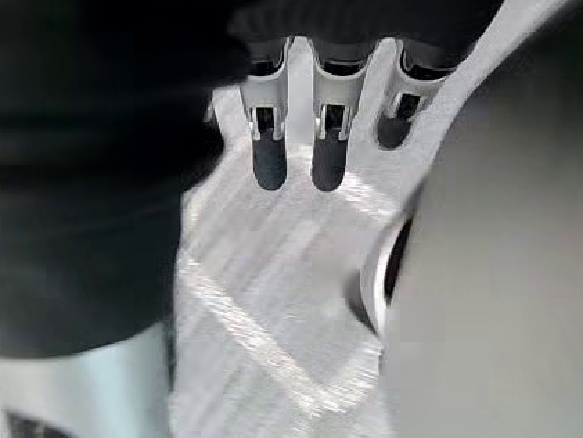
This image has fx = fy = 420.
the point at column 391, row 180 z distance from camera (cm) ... 56.2
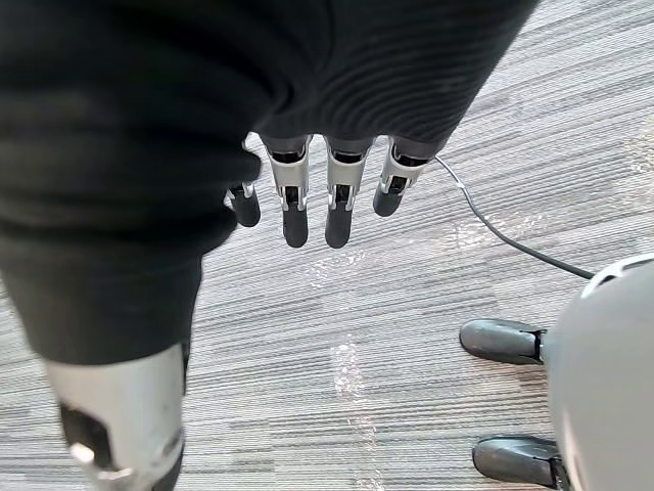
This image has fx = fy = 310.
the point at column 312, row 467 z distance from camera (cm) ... 59.0
